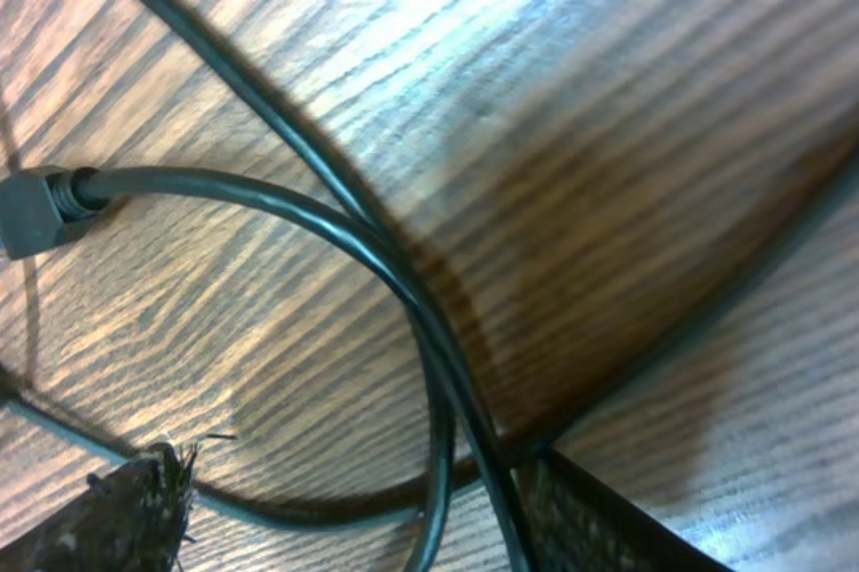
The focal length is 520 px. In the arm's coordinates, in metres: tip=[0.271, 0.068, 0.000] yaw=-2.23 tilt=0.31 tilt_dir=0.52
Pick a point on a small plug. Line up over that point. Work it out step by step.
Small plug: pixel (35, 215)
Going straight down, the gripper lands at: (381, 437)
Gap right in the picture ≈ -0.071 m
Gap up in the picture ≈ 0.043 m
Picture right, in the arm's axes = (cos(yaw), sin(yaw)) = (cos(-2.23), sin(-2.23)) = (-0.612, -0.790)
Picture up, in the arm's axes = (-sin(yaw), cos(yaw)) = (0.790, -0.612)
Move = gap right × picture right + gap up × picture up = -0.071 × (-0.612, -0.790) + 0.043 × (0.790, -0.612) = (0.077, 0.030) m
New position = tip + move = (0.271, 0.068) + (0.077, 0.030) = (0.348, 0.098) m
Length of the move = √(0.077² + 0.030²) = 0.083 m
Lined up to begin with (within 0.02 m)? 0.083 ≥ 0.02, so no
